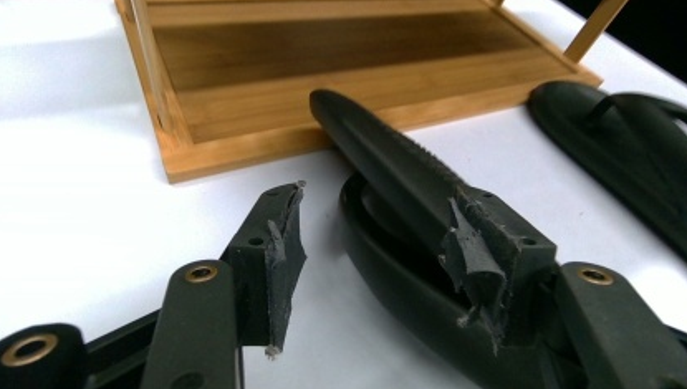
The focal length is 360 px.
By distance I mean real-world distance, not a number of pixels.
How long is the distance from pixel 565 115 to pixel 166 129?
1.085 ft

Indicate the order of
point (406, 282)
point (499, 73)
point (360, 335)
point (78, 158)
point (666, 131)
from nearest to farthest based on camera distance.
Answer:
point (406, 282) < point (360, 335) < point (78, 158) < point (666, 131) < point (499, 73)

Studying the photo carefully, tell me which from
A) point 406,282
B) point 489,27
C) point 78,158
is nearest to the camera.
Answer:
point 406,282

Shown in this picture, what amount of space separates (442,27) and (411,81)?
13.9 cm

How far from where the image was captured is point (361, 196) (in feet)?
0.65

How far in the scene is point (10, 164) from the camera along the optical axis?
0.20 metres

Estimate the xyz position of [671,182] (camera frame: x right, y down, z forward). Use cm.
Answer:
(23.3, -0.8, 25.2)

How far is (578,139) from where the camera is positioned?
0.31 meters

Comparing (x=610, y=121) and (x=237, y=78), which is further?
(x=610, y=121)

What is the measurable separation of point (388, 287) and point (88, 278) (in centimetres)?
14.6

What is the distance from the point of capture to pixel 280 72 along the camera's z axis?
30.4 centimetres

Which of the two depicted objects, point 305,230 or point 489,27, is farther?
point 489,27

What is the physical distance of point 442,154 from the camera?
28.6cm

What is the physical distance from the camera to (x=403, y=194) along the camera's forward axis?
162 mm

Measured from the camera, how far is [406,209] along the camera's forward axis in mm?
161

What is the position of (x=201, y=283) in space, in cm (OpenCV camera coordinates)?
(-2.7, 1.7, 6.7)

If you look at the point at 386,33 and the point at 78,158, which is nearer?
the point at 78,158

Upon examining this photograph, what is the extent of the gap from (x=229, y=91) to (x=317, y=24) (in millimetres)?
146

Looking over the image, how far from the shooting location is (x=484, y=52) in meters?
0.41

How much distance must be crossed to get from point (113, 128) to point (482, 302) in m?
0.25

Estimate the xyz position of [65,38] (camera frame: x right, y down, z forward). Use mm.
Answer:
(-216, -121, 278)

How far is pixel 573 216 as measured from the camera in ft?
0.90

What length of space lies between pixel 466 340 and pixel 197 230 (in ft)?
0.49
